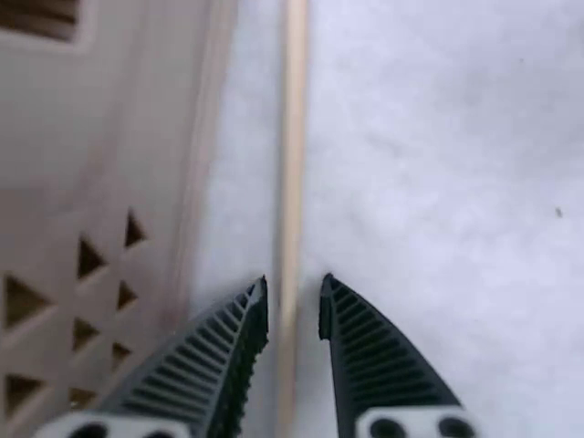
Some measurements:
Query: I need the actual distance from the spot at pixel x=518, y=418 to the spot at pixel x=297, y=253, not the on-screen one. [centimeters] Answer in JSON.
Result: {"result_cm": 9.0}
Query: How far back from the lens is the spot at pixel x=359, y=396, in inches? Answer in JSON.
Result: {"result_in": 3.4}
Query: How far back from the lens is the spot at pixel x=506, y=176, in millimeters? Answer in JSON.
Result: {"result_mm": 111}
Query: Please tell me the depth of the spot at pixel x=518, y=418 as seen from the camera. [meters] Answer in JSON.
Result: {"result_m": 0.133}
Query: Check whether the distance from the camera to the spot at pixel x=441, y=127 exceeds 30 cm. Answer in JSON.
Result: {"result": false}
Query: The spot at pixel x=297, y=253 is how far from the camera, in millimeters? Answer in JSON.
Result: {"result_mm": 124}
